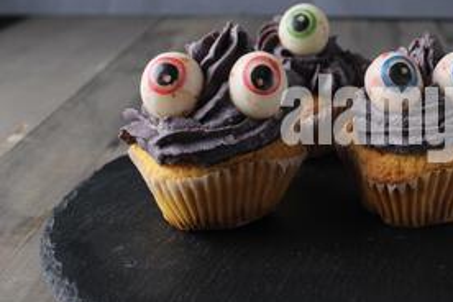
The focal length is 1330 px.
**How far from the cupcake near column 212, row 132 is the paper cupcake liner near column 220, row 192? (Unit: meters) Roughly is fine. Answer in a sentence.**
Between the paper cupcake liner near column 220, row 192 and the cupcake near column 212, row 132, the distance is 0.03m.

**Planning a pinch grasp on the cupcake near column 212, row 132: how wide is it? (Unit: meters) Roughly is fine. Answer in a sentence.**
Width-wise, the cupcake near column 212, row 132 comes in at 0.07m.

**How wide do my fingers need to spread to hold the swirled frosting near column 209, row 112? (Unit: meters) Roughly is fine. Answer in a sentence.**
The swirled frosting near column 209, row 112 is roughly 0.06m across.

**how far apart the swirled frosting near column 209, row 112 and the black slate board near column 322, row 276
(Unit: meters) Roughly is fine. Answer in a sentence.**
The vector from the swirled frosting near column 209, row 112 to the black slate board near column 322, row 276 has a length of 0.08m.

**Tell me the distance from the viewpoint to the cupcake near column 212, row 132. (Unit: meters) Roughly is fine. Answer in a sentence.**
The camera's distance to the cupcake near column 212, row 132 comes out to 0.53m.

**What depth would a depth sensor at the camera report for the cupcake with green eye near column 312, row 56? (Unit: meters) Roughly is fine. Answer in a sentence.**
Relative to the camera, the cupcake with green eye near column 312, row 56 sits at a depth of 0.64m.

